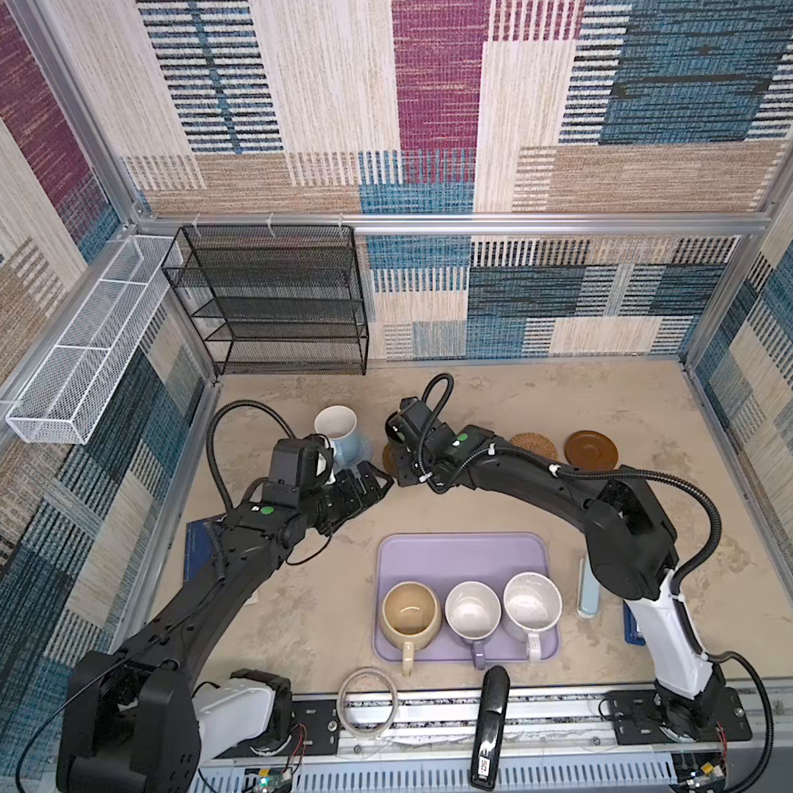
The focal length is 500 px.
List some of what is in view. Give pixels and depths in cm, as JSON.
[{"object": "beige ceramic mug", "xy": [412, 612], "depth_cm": 85.0}, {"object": "black wire mesh shelf", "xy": [265, 299], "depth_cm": 111.9}, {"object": "white mug lilac handle", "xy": [478, 649], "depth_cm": 76.0}, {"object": "black barcode scanner", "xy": [493, 690], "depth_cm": 73.0}, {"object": "white coiled cable", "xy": [357, 671], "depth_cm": 77.7}]
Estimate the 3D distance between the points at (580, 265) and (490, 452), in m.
0.610
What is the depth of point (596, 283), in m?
1.108
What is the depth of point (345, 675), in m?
0.779
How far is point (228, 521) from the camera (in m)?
0.586
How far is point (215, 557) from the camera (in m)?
0.536
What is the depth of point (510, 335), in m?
1.216
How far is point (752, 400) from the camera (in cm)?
104.5
